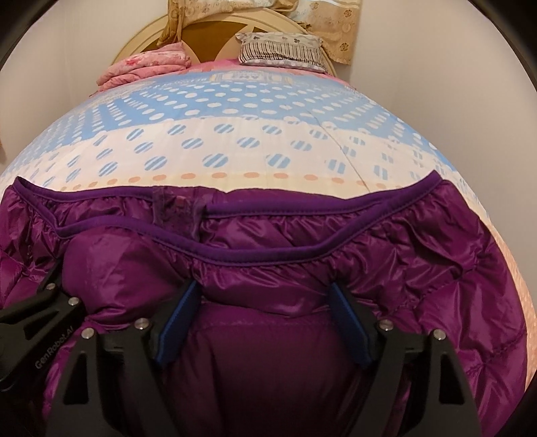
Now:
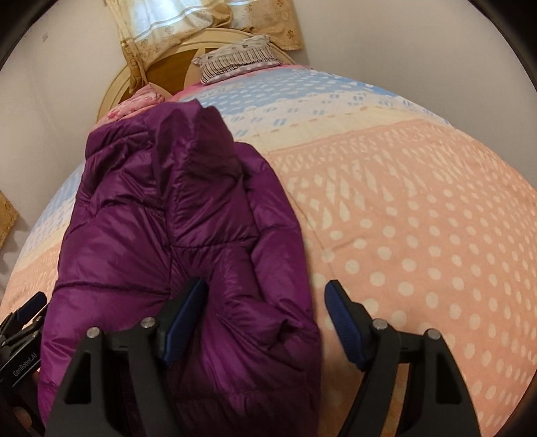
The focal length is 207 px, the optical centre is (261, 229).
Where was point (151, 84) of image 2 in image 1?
[183, 43]
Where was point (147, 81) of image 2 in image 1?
[179, 39]
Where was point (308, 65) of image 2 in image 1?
[347, 82]
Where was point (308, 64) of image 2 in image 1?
[347, 81]
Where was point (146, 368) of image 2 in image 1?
on the gripper
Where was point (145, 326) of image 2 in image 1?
on the gripper
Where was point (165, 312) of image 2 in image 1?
on the gripper
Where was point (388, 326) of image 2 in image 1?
on the gripper
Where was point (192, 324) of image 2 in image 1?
on the gripper
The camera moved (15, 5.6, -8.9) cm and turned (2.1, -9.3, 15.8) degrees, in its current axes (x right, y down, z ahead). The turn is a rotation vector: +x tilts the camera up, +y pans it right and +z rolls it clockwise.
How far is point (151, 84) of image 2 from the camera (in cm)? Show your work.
Match in image 1: (183, 43)
Lens distortion: too large to triangulate
Depth: about 114.8 cm
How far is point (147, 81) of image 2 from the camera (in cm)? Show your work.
Match in image 1: (179, 39)
Lens distortion: too large to triangulate
Depth: about 112.1 cm
